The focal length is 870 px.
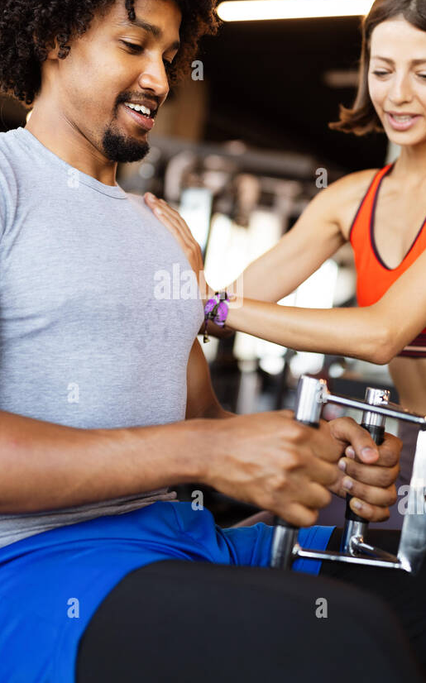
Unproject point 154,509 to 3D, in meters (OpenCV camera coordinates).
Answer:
(-0.08, 0.22, 1.14)

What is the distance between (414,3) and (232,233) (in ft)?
16.5

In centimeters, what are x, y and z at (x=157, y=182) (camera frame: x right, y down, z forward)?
(-40, -116, 631)

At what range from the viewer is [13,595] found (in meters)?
0.93

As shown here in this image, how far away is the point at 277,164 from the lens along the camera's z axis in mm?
6668

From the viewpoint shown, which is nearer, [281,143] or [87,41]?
[87,41]

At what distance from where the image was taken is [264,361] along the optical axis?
799 centimetres

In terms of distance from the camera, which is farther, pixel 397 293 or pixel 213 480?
pixel 397 293

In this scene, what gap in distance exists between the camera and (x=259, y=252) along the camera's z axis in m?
7.12

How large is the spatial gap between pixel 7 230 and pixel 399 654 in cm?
66

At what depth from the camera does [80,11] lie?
136cm

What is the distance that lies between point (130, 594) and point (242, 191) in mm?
5844

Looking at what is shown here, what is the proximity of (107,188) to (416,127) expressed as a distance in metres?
0.65

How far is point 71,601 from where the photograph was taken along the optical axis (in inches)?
34.7

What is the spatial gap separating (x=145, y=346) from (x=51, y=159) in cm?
31

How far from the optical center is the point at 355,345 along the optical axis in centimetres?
144

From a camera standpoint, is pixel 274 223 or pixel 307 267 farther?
pixel 274 223

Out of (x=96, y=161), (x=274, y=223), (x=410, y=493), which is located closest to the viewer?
(x=410, y=493)

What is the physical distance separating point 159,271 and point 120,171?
7.93 m

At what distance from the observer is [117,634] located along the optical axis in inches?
33.4

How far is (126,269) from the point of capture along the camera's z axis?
1.20 metres

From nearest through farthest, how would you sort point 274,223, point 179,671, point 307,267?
point 179,671 → point 307,267 → point 274,223

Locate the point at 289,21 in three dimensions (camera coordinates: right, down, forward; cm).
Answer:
(66, -274, 741)
